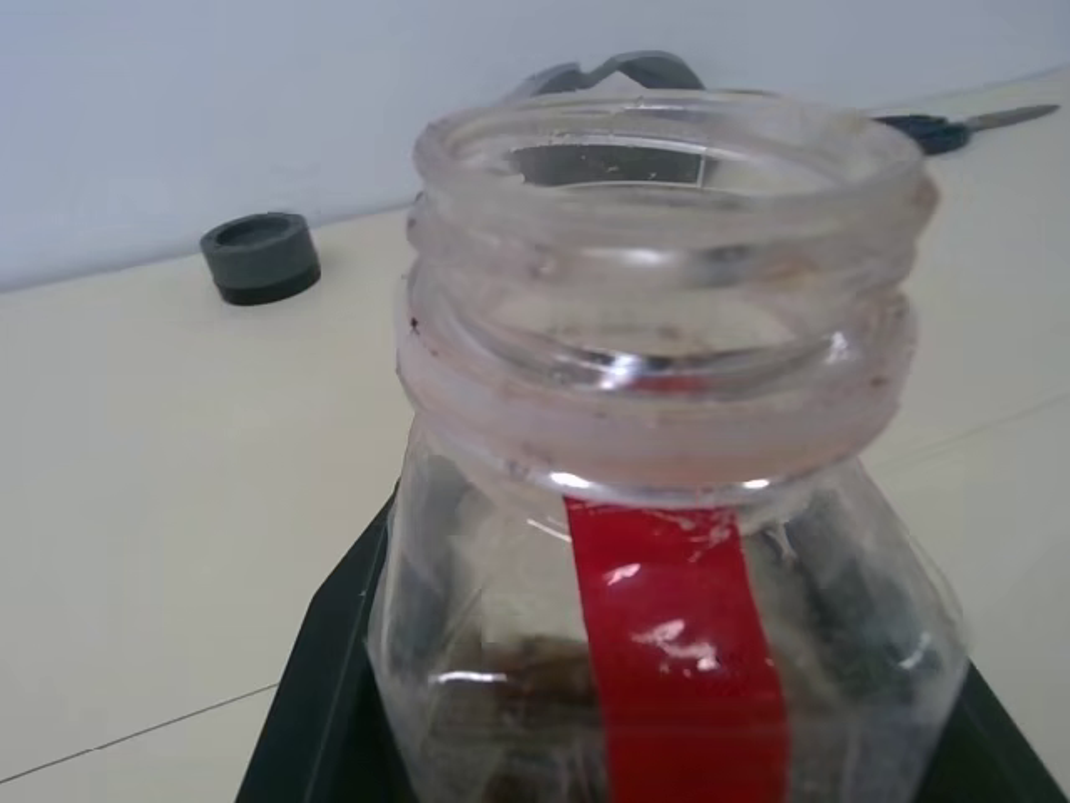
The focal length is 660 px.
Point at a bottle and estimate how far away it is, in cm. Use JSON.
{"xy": [552, 648], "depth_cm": 7.0}
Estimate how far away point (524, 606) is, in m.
0.083
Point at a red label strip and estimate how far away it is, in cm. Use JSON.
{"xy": [662, 726], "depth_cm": 6.2}
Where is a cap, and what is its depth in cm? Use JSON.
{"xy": [261, 258], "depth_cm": 40.1}
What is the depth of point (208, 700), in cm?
19.3
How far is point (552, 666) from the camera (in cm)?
6.6
